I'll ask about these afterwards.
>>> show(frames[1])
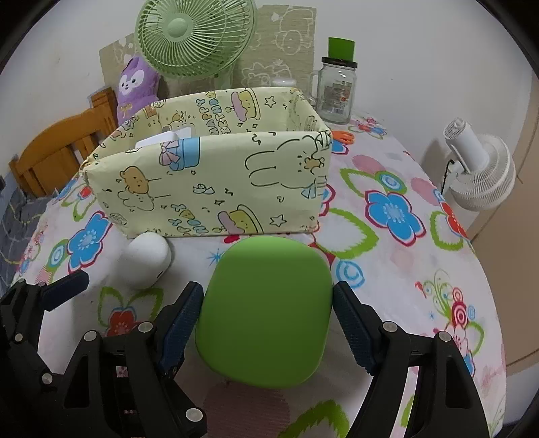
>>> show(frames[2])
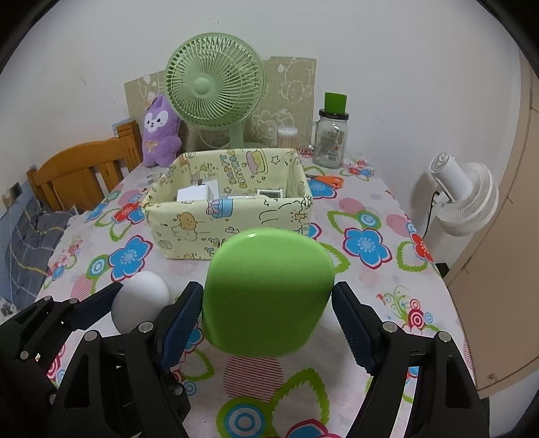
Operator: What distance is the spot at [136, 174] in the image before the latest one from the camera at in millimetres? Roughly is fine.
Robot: 117 mm
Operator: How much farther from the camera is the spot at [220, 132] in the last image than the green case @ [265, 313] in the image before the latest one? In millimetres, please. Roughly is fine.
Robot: 461 mm
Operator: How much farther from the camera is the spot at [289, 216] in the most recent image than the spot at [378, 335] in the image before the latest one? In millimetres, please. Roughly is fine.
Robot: 152 mm
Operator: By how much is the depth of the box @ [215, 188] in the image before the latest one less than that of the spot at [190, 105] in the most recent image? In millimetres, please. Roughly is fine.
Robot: 198 mm
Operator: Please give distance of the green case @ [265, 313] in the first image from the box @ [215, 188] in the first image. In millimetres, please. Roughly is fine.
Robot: 87 mm
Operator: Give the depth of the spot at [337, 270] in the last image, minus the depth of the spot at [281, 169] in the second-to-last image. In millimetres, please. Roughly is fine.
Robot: 129 mm
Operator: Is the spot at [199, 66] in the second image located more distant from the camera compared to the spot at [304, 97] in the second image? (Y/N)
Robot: N
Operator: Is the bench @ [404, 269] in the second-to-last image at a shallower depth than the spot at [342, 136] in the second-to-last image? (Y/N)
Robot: Y
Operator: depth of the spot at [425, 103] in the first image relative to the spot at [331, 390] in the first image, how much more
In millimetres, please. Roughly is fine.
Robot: 305 mm
